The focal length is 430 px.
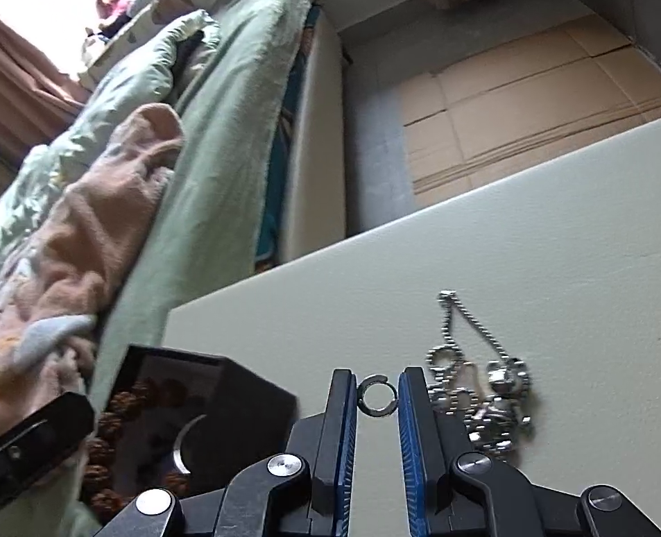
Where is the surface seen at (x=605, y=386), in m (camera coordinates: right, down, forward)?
(0.115, 0.050, 0.148)

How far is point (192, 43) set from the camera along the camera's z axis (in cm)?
82.5

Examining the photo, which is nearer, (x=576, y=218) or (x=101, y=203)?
(x=576, y=218)

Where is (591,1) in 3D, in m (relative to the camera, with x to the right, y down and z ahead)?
(0.748, -0.806, 0.911)

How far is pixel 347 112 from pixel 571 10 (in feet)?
2.633

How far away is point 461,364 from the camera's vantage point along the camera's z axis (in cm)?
19.3

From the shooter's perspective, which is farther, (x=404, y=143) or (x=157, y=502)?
(x=404, y=143)

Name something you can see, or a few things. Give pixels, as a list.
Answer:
- small silver open ring (379, 395)
- box (200, 408)

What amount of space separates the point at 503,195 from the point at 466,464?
19.3 cm

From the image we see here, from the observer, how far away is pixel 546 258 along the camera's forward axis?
7.72 inches

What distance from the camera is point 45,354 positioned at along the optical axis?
14.57 inches

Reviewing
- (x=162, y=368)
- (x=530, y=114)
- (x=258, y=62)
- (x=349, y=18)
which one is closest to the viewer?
(x=162, y=368)

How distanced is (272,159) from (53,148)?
0.853 meters

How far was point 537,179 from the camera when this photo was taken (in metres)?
0.224

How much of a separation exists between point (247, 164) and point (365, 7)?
4.038 ft

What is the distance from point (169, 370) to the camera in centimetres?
26.1

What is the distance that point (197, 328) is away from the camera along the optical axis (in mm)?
328

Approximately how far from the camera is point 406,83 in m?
1.206
